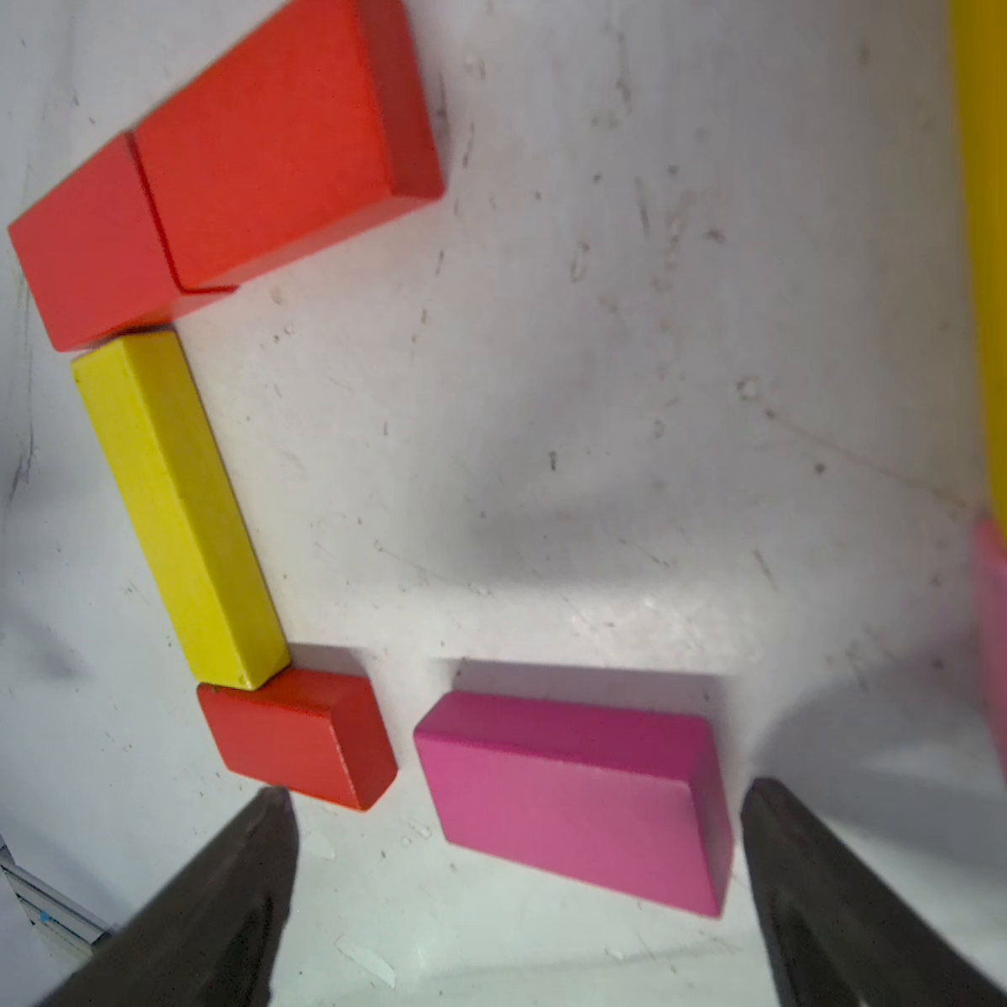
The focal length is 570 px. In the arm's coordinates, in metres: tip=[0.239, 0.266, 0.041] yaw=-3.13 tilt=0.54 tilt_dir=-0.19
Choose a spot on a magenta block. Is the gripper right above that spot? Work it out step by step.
Magenta block: at (572, 795)
Where the gripper would land: (554, 758)
Offset right in the picture: about 0.004 m
Offset up in the picture: about -0.006 m
Picture right, in the arm's axes = (cos(yaw), sin(yaw)) = (cos(-3.13), sin(-3.13)) = (-1.000, -0.012)
Picture up, in the arm's axes = (-sin(yaw), cos(yaw)) = (0.012, -1.000)
Move = offset right * picture right + offset up * picture up = 0.004 * (-1.000, -0.012) + (-0.006) * (0.012, -1.000) = (-0.004, 0.006) m
Target = tip + move = (0.239, 0.266) + (-0.004, 0.006) = (0.235, 0.272) m
Distance to move = sqrt((-0.004)^2 + 0.006^2) = 0.007 m
Lined up (within 0.02 m)? 0.007 < 0.02, so yes
